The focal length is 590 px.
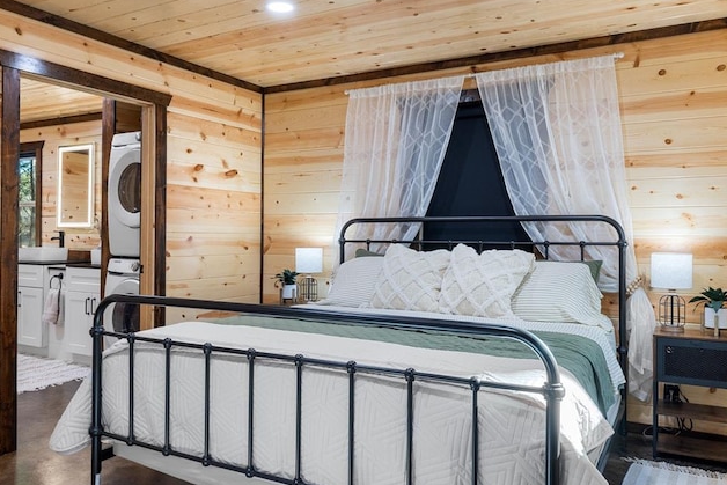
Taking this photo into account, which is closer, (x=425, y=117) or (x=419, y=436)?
(x=419, y=436)

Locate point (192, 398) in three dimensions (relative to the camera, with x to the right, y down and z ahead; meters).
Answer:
(-0.66, 0.60, 2.29)

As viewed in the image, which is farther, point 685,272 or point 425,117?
point 425,117

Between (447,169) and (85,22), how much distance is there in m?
2.47

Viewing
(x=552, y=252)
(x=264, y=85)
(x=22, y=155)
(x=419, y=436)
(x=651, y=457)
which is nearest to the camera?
(x=419, y=436)

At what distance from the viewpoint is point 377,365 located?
1.97 metres

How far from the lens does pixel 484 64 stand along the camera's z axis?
4.09 meters

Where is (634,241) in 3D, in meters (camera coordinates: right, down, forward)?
(1.66, -0.01, 3.63)

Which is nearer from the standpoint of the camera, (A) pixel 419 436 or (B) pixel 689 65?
(A) pixel 419 436

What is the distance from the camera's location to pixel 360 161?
4462mm

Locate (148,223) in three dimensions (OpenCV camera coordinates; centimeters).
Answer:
(-150, -13, 415)

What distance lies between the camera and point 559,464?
5.33 feet

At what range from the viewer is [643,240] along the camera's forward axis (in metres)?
3.60

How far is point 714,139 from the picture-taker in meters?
3.42

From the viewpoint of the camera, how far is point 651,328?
341 centimetres

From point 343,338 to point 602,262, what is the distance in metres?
1.89

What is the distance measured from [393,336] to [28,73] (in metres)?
2.48

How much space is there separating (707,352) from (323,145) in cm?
302

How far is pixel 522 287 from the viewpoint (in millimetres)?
3334

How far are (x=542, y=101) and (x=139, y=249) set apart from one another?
3044mm

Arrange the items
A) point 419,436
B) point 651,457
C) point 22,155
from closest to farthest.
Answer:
point 419,436 < point 651,457 < point 22,155

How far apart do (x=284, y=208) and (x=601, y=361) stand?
118 inches

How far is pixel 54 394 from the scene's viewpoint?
4.32 metres
